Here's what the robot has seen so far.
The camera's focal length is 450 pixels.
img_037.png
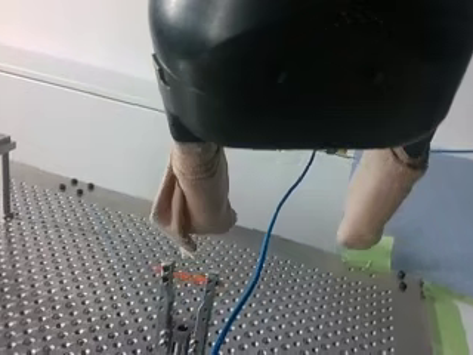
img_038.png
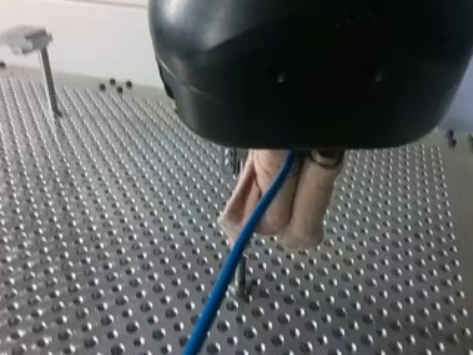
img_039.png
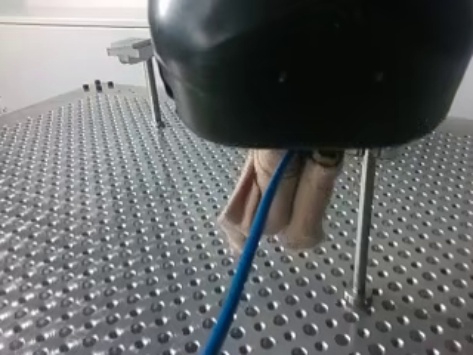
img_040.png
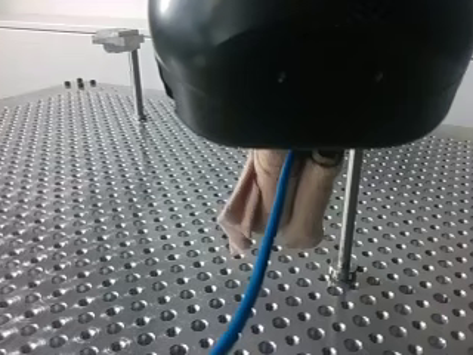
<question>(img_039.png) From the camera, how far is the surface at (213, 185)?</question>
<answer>18.0 in</answer>
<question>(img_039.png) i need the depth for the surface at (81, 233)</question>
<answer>15.4 in</answer>
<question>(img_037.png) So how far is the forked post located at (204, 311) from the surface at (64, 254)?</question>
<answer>13.3 in</answer>
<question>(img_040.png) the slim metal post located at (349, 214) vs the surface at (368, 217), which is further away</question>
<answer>the surface at (368, 217)</answer>
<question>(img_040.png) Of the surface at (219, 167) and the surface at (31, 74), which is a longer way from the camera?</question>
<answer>the surface at (31, 74)</answer>
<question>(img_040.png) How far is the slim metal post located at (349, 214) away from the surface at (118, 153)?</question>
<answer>12.2 in</answer>
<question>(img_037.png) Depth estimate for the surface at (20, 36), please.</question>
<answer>56.8 in</answer>
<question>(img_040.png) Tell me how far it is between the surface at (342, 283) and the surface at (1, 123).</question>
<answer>20.0 in</answer>
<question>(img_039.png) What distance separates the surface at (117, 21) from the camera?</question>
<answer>52.0 in</answer>
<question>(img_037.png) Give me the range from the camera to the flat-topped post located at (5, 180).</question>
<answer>23.5 in</answer>
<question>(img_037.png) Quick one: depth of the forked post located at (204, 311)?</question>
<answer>10.6 in</answer>
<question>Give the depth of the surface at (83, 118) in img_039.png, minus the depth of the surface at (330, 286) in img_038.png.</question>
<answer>12.8 in</answer>
